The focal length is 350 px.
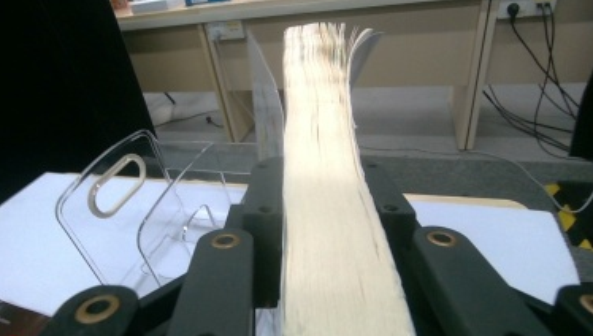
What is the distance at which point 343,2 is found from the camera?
4.385ft

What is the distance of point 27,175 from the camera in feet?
4.395

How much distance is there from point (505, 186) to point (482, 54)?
52.6cm

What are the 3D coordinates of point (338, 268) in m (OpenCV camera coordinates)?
(0.008, 0.020, 0.068)

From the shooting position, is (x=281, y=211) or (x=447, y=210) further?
(x=447, y=210)

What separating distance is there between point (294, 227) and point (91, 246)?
458mm

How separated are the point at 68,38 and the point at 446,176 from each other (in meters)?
1.634

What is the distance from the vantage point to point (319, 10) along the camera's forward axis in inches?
54.33

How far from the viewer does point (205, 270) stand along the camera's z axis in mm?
63

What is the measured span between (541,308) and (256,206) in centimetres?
5.9

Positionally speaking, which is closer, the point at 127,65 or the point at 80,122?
the point at 127,65

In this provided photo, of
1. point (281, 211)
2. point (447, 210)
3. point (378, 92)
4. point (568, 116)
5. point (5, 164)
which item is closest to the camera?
point (281, 211)

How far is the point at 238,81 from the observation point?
170.0 cm

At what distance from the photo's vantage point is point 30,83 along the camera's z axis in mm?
1301

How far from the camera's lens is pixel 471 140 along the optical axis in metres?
1.590

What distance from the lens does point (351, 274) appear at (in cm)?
6.7

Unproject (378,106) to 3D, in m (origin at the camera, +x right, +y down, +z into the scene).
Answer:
(0.489, -0.367, 2.085)

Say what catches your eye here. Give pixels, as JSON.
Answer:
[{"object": "rack", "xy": [138, 210]}]
